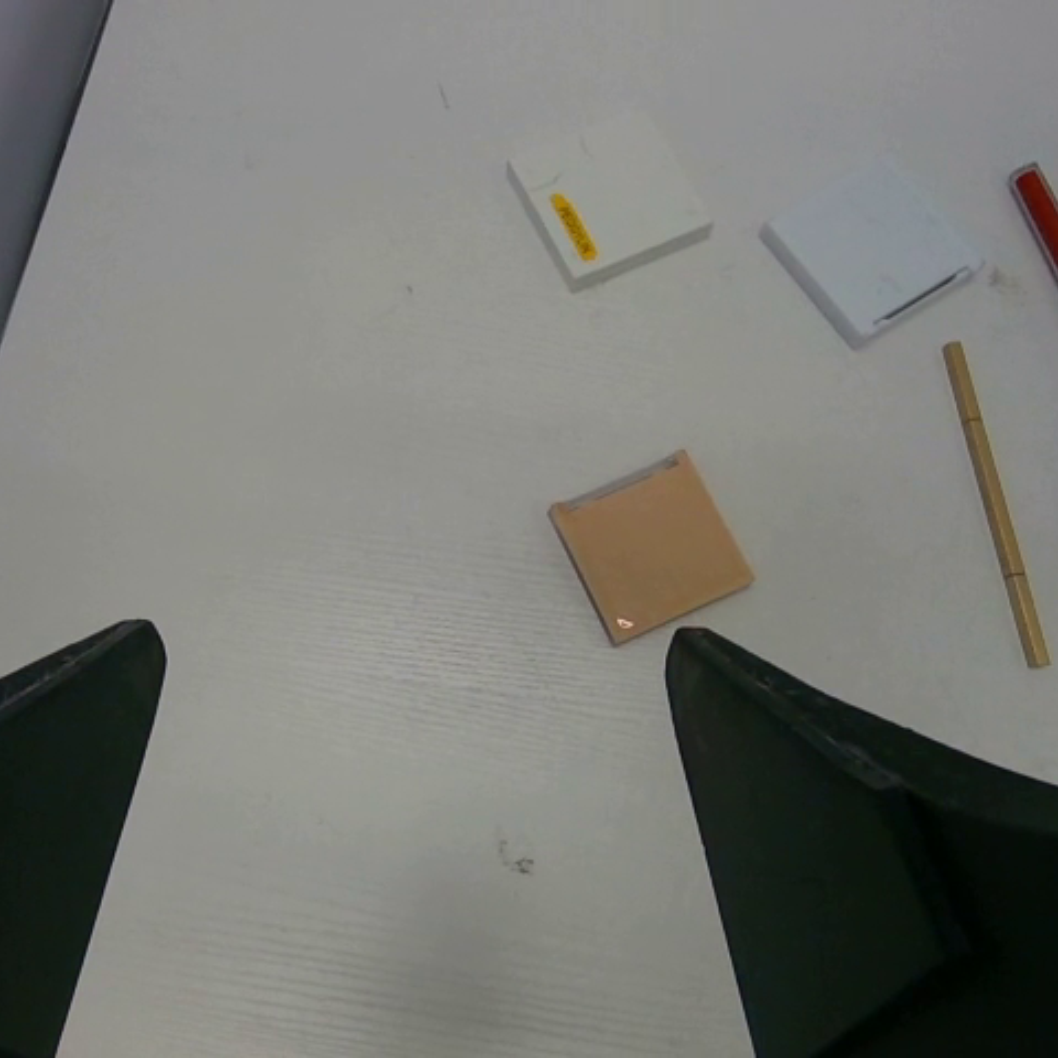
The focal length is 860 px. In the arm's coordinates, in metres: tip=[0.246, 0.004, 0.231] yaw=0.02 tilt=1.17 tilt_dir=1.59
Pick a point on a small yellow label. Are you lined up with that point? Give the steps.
Small yellow label: pixel (565, 208)
Spot straight below the gripper: (443, 735)
Offset right in the image: about 0.059 m
Offset up in the image: about 0.247 m
Image right, in the arm's axes = (cos(yaw), sin(yaw)) = (cos(0.02), sin(0.02)) = (1.000, 0.020)
Image up, in the arm's axes = (-sin(yaw), cos(yaw)) = (-0.020, 1.000)
Move = offset right * image right + offset up * image up = 0.059 * (1.000, 0.020) + 0.247 * (-0.020, 1.000) = (0.054, 0.248) m
Target = tip + move = (0.246, 0.004) + (0.054, 0.248) = (0.300, 0.252) m
Distance to move = sqrt(0.054^2 + 0.248^2) = 0.254 m
Lined up (within 0.02 m)? 0.254 >= 0.02, so no
